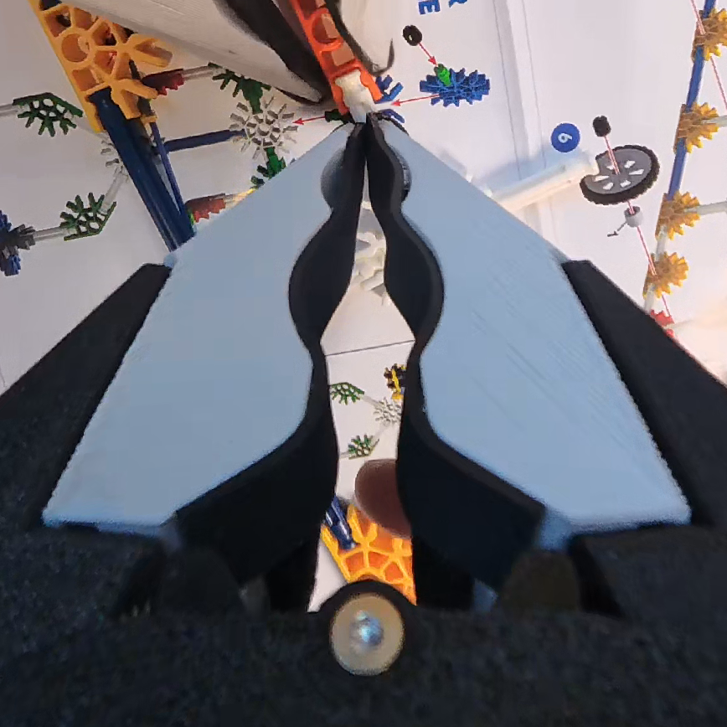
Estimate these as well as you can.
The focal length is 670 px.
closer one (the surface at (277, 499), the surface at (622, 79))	The surface at (277, 499)
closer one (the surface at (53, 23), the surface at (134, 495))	The surface at (134, 495)
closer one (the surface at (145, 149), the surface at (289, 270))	The surface at (289, 270)
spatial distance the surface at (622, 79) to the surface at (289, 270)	101 mm
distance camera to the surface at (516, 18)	139 mm
